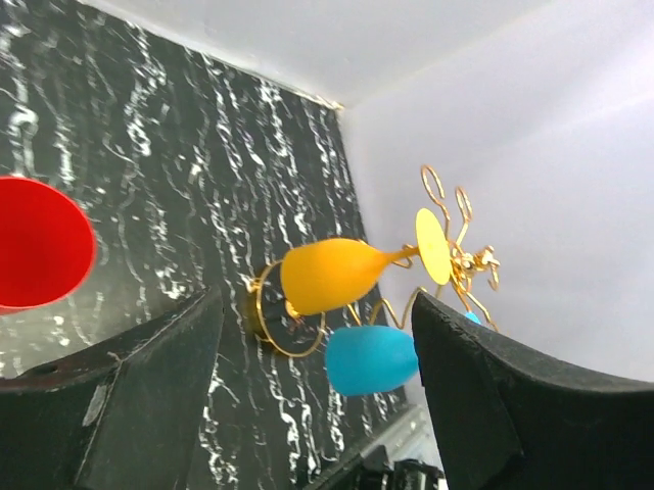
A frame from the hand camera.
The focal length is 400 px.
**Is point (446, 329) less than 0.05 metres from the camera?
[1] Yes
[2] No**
2

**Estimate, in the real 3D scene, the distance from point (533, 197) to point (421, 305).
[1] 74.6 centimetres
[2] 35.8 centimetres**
1

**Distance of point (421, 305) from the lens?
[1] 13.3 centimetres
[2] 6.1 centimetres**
1

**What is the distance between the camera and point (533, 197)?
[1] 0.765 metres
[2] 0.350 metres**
1

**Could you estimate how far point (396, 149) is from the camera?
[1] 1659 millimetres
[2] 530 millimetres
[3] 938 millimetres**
3

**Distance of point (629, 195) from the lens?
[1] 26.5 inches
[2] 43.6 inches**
1

